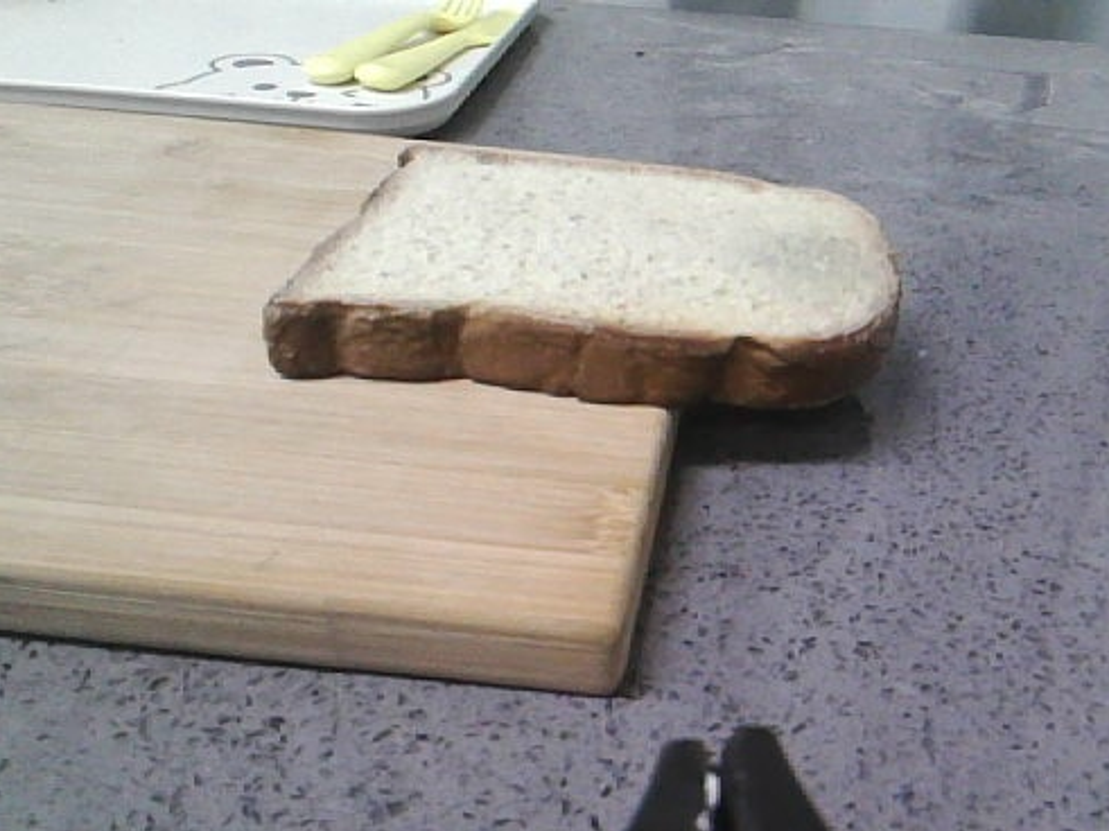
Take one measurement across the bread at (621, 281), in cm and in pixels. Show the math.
Physical size ≈ 13.6 cm
Endpoints: (312, 256), (898, 304)
Size in the image = √((898 − 312)² + (304 − 256)²) = 588 px
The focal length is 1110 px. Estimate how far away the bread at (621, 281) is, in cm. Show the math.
Depth = focal length × physical size ÷ size in the image = 1110 × 13.6 ÷ 588 = 25.7 cm
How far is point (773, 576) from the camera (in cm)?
22.6
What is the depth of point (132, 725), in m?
0.183
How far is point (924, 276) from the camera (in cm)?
36.0
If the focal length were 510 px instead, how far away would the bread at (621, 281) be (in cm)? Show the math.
Depth = focal length × physical size ÷ size in the image = 510 × 13.6 ÷ 588 = 11.8 cm
